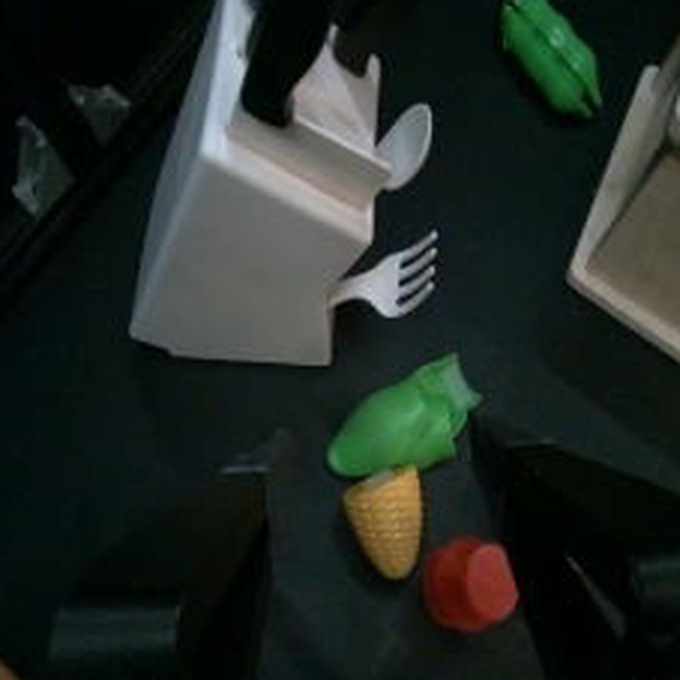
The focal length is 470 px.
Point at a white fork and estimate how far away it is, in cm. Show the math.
Location: (396, 274)
Edges: (379, 263), (406, 314)
Apparent size = √((406 − 379)² + (314 − 263)²) = 58 px
Actual size ≈ 2.3 cm
Distance from the camera = focal length × actual size / apparent size = 470 × 2.3 / 58 = 18.6 cm
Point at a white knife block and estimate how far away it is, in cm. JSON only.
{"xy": [244, 178], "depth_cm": 14.9}
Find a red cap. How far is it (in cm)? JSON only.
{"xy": [468, 585], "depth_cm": 17.0}
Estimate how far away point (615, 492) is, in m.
0.090
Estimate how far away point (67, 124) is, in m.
0.259
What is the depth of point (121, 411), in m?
0.257
